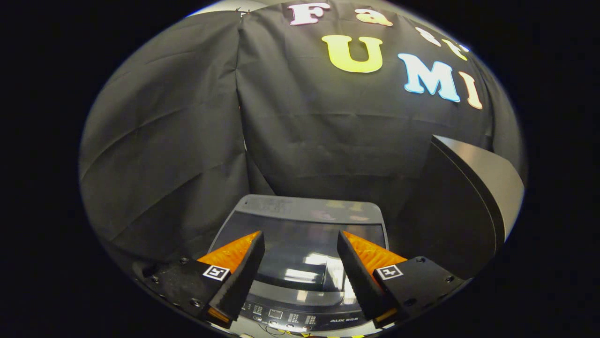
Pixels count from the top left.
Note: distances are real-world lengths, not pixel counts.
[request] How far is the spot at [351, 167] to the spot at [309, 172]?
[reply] 18.0 centimetres
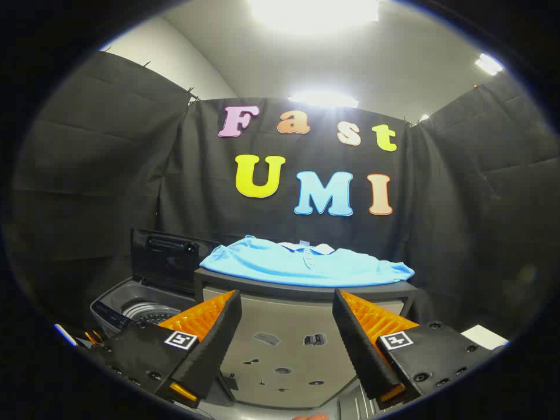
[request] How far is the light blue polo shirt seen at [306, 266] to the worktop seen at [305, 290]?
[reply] 9.2 centimetres
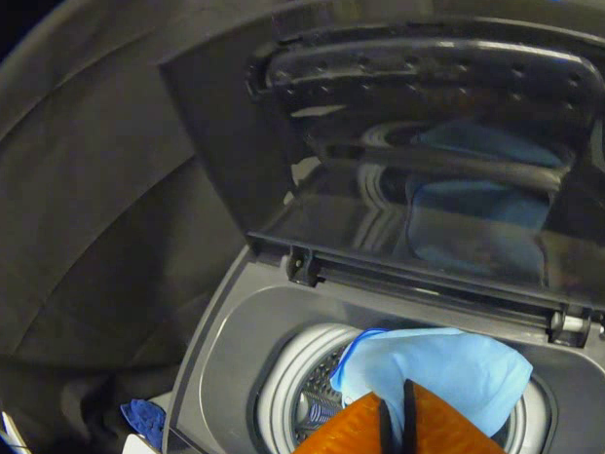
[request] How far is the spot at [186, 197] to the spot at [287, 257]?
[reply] 47.0 centimetres
